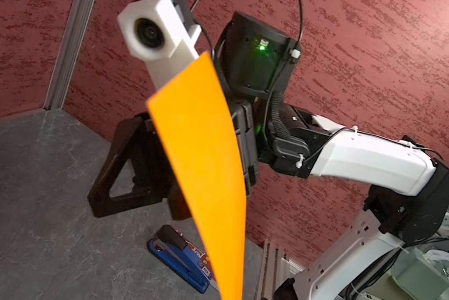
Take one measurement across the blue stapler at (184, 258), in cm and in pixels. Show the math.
Real size ≈ 14.1 cm
Opposite edges: (156, 235), (209, 279)
Size in pixels = √((209 - 156)² + (279 - 235)²) = 69 px
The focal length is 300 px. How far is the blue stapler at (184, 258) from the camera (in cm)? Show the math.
Depth = focal length · real size / size in pixels = 300 · 14.1 / 69 = 61.3 cm
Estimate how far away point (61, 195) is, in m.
0.620
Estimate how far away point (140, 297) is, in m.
0.541
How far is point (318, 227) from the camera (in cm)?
85.1
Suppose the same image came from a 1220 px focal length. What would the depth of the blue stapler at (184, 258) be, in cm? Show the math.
Depth = focal length · real size / size in pixels = 1220 · 14.1 / 69 = 249.3 cm
